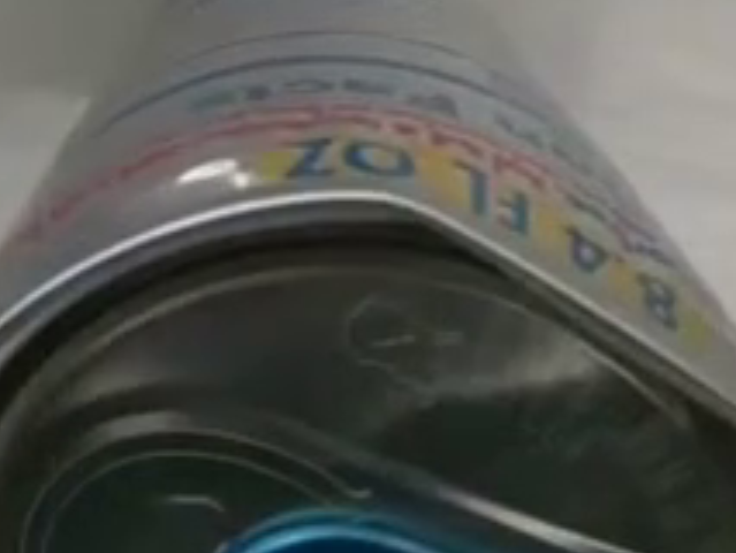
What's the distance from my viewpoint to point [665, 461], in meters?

0.070 meters.

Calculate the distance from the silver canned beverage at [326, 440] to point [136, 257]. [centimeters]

1.6 centimeters.

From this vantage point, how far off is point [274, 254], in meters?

0.067 meters.

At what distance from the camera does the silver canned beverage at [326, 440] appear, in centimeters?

6.8 centimeters.

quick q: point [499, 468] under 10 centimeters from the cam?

Yes.

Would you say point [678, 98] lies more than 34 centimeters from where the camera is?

No.

